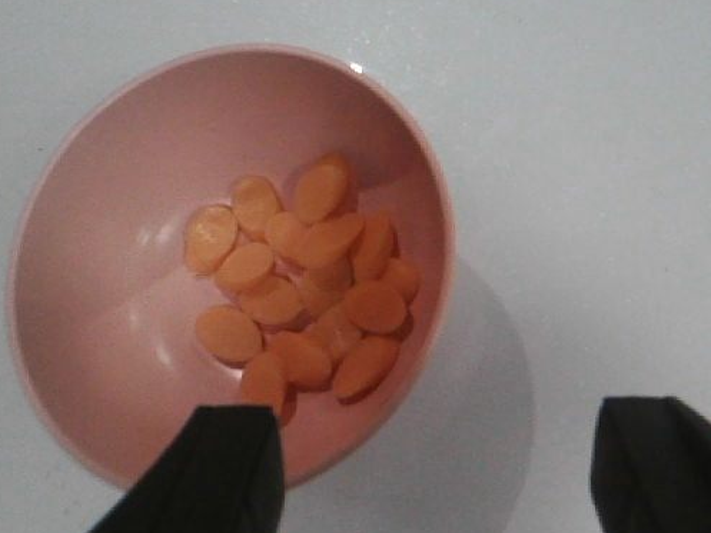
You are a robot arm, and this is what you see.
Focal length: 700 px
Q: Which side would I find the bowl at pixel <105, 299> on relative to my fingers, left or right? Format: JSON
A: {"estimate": "left"}
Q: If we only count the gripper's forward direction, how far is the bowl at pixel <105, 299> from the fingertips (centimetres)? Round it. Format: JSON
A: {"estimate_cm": 11}
